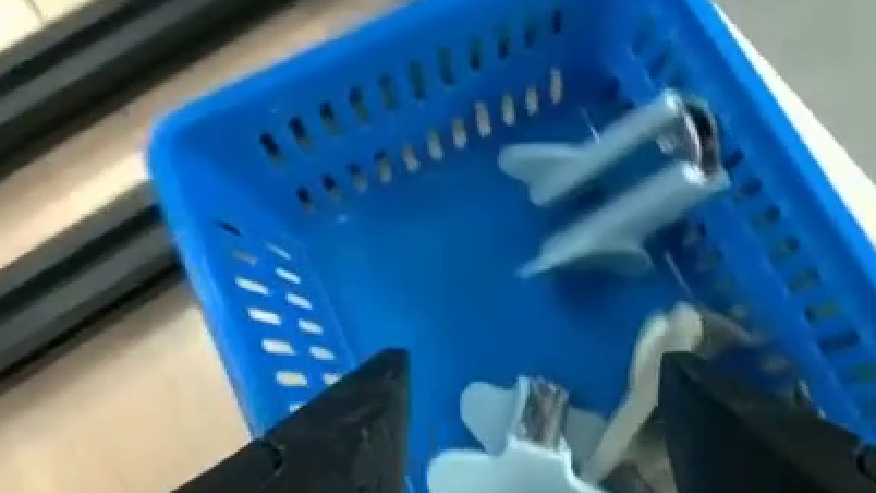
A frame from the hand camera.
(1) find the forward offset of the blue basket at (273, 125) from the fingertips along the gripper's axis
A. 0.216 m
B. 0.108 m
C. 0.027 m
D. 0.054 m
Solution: D
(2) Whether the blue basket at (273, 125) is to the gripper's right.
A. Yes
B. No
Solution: B
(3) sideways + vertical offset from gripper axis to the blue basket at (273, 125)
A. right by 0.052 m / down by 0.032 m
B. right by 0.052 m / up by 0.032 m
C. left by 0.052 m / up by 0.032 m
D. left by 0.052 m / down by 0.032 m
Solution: C
